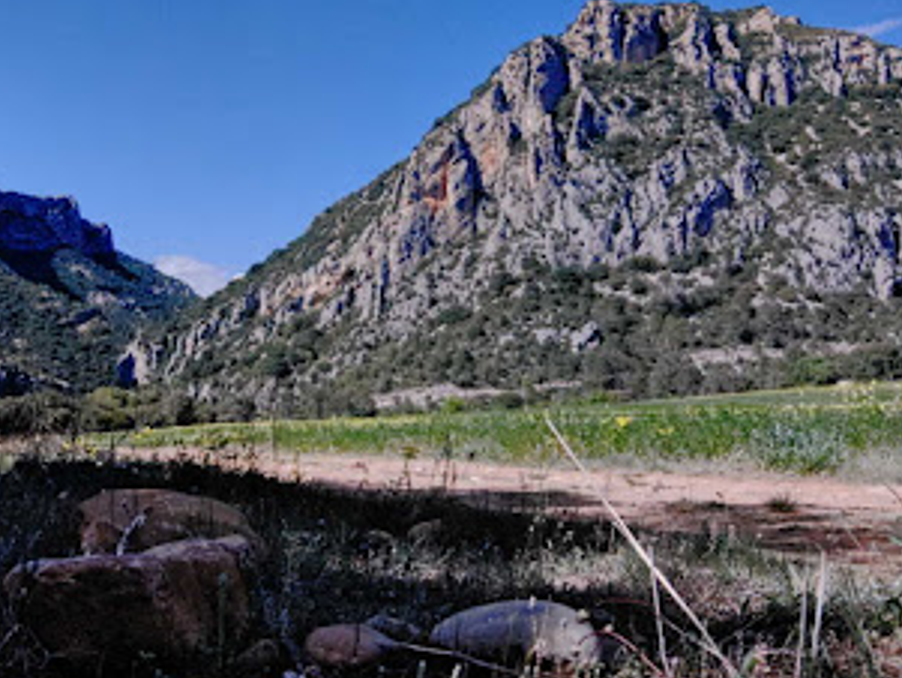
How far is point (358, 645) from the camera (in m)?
2.654
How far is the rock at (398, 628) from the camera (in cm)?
294.9
